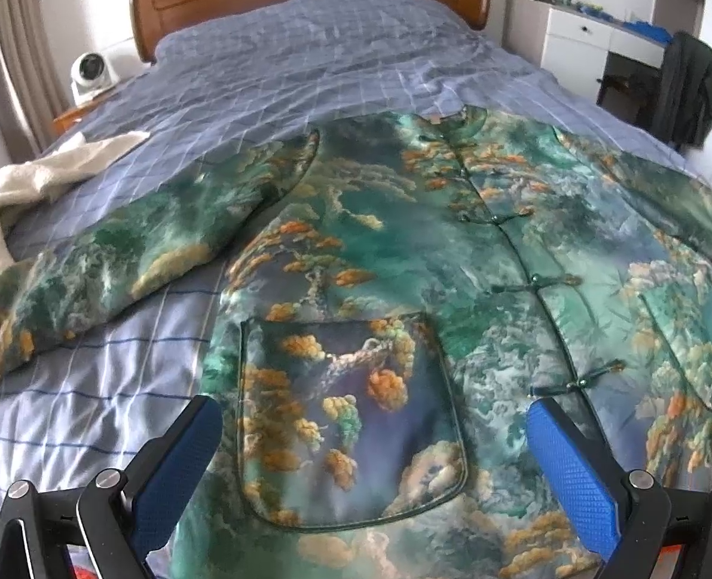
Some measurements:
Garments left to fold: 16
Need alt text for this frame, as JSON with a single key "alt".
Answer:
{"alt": "Green and orange patterned jacket laid out on a blue checked bed, seen between two blue-padded gripper fingers"}
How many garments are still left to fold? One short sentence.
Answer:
There are 16 garments left to fold.
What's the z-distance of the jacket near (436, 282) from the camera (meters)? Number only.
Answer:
0.285
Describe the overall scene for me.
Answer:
A green and orange patterned jacket with knotted front closures is spread out on a bed with a blue checked cover. Two black gripper fingers with blue pads come in from the bottom of the view. Behind are a wooden headboard, a white desk with something dark in front of it, and a white device with a dark round front on the left.
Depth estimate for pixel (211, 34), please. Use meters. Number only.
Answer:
1.194
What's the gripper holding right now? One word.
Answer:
Nothing
